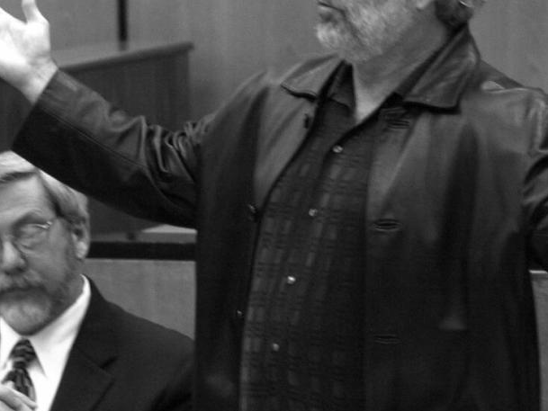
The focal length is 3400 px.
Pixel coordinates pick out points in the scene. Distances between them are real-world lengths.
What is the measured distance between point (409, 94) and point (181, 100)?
198 inches

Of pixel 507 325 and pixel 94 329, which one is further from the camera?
pixel 94 329

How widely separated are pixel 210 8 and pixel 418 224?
5.70 meters

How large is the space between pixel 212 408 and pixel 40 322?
3.15 feet

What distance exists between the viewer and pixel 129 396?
5439mm

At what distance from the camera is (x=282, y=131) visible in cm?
468

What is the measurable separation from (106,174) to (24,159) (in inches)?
15.0

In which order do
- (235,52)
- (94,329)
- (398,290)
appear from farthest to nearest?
(235,52), (94,329), (398,290)

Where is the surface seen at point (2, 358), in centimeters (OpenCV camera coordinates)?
(-45, 25, 564)

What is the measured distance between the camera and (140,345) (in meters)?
5.58

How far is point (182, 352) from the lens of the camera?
558 centimetres

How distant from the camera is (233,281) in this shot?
15.4 ft

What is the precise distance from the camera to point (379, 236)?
4374 millimetres

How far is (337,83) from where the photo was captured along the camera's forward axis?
4.69 meters

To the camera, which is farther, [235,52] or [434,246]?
[235,52]

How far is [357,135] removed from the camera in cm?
455

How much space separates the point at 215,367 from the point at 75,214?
108 cm

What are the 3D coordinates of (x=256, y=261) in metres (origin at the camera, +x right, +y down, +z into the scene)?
(-0.02, 0.08, 4.57)

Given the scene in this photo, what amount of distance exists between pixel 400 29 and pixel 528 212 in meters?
0.40

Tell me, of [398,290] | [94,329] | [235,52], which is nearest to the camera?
[398,290]

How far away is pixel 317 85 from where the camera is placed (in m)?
4.69

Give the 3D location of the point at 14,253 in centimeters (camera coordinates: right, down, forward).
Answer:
(-42, 8, 556)

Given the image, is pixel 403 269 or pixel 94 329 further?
pixel 94 329
